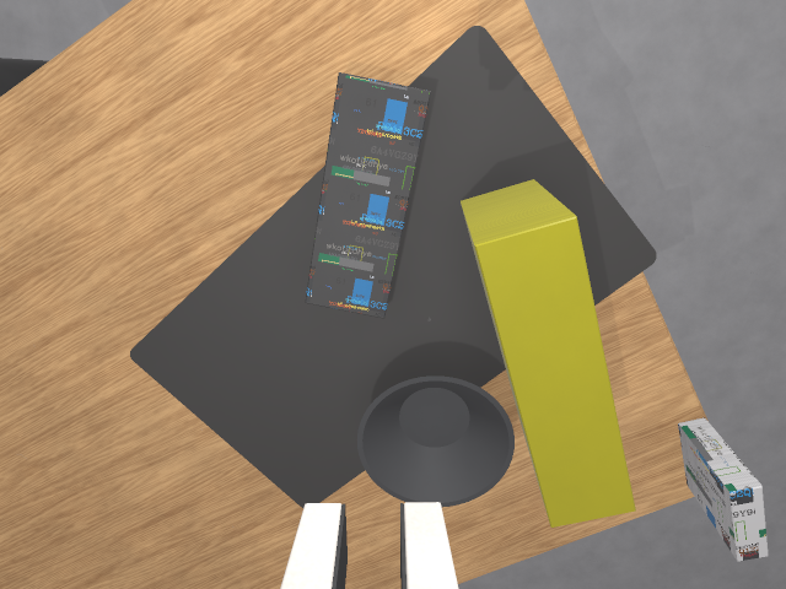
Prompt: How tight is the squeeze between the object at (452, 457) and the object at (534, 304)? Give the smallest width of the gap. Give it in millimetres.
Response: 7

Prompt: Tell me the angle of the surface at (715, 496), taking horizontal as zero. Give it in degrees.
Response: 90

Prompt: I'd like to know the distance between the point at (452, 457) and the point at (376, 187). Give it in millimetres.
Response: 232

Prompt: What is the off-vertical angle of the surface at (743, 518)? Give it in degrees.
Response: 90

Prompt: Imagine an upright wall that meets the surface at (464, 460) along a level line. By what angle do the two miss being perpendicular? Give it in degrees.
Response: 53

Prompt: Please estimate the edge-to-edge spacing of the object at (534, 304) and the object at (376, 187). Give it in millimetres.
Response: 37

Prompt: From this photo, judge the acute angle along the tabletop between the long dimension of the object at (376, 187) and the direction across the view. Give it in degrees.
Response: 79

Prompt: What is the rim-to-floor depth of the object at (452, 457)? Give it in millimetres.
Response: 36

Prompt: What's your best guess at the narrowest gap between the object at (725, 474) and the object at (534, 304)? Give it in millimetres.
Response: 78

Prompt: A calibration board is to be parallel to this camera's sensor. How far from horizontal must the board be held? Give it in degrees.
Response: 21

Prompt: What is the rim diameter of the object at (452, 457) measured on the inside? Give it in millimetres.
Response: 111

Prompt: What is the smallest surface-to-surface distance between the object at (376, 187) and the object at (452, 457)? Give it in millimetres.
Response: 48

